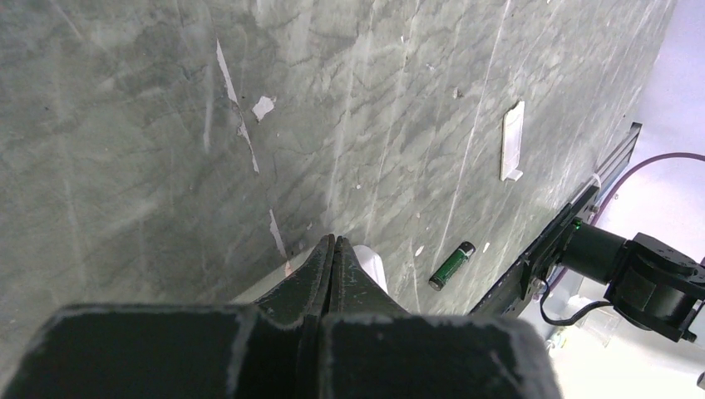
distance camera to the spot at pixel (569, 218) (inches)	17.8
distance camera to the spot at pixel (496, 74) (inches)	8.1
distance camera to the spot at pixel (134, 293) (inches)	4.3
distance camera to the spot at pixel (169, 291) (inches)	4.6
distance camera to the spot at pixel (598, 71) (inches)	13.1
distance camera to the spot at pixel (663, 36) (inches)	18.5
